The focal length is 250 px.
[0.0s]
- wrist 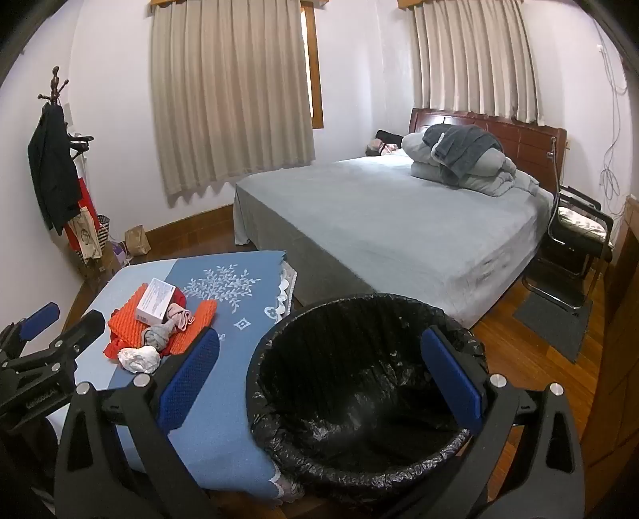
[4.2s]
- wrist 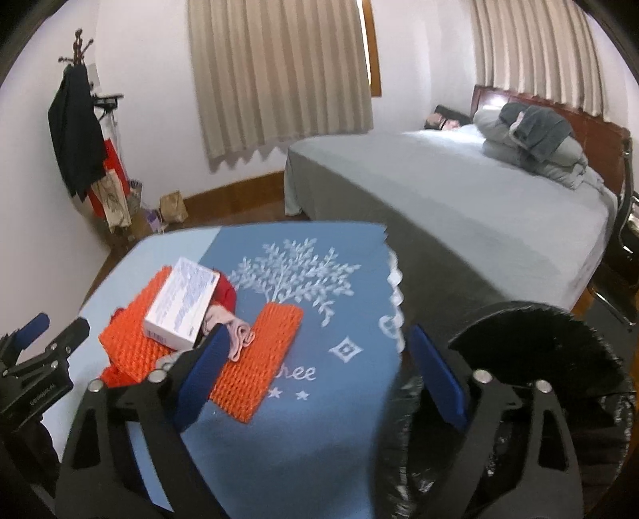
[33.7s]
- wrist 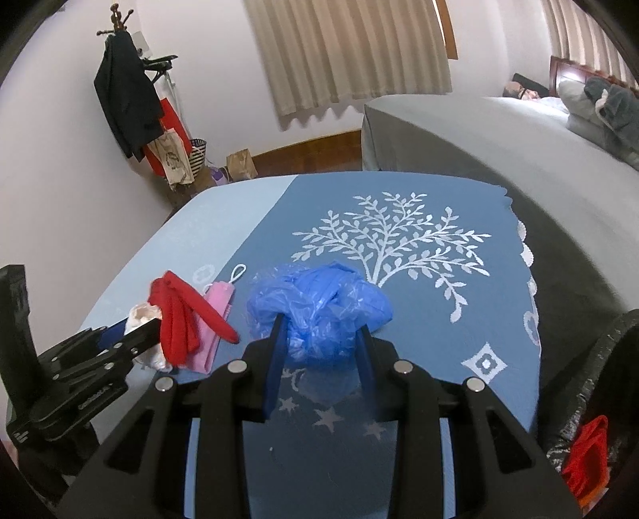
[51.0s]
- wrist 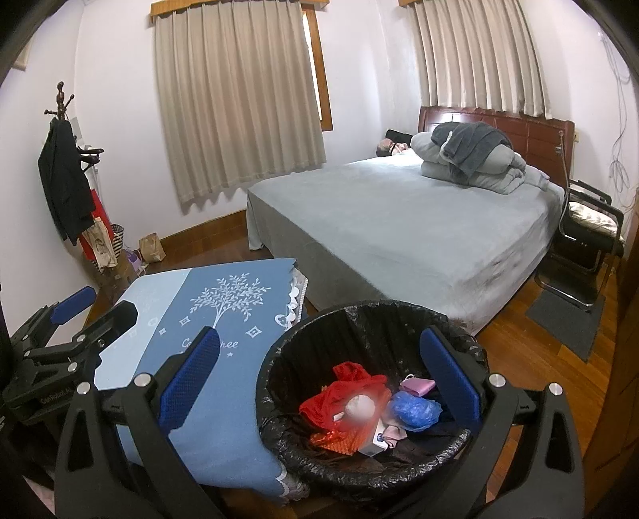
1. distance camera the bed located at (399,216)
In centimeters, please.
Roughly 93.5 cm.
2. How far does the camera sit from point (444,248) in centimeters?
Around 67.7 cm.
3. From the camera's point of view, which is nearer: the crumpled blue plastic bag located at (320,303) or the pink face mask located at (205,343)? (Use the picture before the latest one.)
The nearer one is the crumpled blue plastic bag.
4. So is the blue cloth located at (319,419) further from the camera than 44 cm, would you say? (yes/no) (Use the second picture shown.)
no
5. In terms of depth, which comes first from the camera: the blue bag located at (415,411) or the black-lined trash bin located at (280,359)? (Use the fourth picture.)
the blue bag
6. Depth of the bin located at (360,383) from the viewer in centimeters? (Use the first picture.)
Roughly 41.9 cm.
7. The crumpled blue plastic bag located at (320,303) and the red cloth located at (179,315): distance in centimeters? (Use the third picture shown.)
The distance is about 11.9 cm.
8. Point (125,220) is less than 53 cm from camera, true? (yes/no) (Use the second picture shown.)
no
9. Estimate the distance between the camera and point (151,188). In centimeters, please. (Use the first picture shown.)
178.5 cm, roughly.
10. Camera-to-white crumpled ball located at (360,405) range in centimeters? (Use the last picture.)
Around 36.3 cm.
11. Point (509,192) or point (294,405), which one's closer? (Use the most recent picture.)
Point (294,405) is nearer.
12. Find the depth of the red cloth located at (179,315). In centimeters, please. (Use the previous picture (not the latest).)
16.7 cm.
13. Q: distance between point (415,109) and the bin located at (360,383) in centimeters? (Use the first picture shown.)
Around 286.2 cm.
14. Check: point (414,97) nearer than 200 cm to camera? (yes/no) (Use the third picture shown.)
yes
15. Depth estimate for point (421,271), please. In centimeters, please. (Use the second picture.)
I'd say 59.9 cm.
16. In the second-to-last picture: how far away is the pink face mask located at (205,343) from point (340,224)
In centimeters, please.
Best guess: 19.1 cm.
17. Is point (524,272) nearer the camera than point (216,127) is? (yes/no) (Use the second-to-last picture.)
yes
